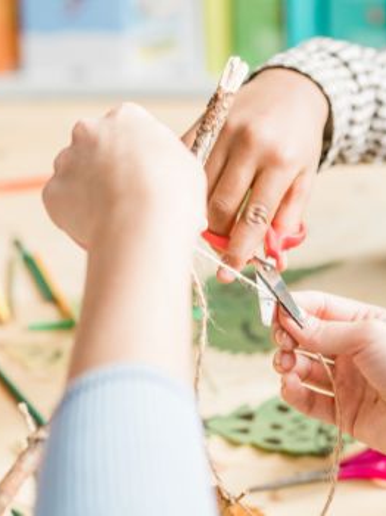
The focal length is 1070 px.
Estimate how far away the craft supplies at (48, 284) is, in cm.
110.4
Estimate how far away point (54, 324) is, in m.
1.032
